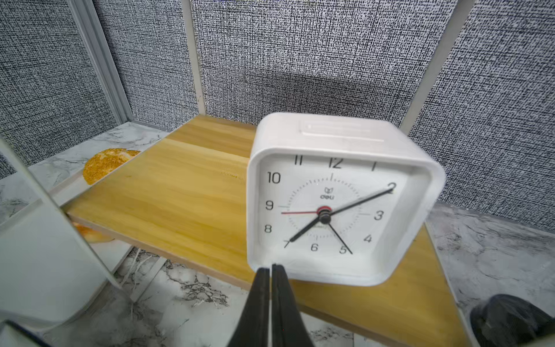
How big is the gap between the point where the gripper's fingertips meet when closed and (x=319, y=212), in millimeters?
40

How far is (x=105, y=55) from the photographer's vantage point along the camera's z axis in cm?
57.3

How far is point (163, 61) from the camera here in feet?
1.761

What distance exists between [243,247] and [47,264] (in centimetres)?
34.2

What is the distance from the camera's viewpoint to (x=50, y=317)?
0.237 m

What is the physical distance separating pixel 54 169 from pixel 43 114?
17.3 cm

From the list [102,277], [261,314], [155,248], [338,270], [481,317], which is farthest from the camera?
[102,277]

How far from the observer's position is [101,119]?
2.049 ft

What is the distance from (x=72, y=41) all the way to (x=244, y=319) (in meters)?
0.782

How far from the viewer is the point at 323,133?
9.4cm

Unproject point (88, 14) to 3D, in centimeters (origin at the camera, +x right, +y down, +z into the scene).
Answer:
(-48.8, -38.5, 51.9)

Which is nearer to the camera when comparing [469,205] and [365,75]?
[365,75]

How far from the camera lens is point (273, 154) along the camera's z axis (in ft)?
0.306

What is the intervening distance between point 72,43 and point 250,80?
496 mm

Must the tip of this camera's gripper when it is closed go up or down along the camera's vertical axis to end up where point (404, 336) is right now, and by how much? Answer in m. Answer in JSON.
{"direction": "down", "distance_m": 0.035}

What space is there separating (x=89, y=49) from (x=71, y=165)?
32.5 centimetres

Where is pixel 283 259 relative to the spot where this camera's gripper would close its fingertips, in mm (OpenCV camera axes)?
(8, 3, 27)

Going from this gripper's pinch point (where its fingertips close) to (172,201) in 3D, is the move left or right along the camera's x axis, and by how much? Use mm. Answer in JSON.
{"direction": "left", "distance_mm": 87}

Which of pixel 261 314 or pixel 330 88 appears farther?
pixel 330 88

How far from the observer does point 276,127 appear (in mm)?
96

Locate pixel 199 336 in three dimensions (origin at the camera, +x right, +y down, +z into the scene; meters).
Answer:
(-0.084, 0.187, 0.232)

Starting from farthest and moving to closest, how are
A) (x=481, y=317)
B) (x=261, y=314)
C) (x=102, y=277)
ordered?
(x=102, y=277) → (x=481, y=317) → (x=261, y=314)

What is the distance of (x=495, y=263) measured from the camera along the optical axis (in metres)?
0.322

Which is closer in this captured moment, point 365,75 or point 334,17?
point 334,17

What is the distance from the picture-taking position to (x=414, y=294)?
12.2 cm

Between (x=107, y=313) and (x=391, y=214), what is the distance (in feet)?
1.105

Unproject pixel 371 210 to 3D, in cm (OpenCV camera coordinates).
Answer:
(5.3, 2.1, 10.2)
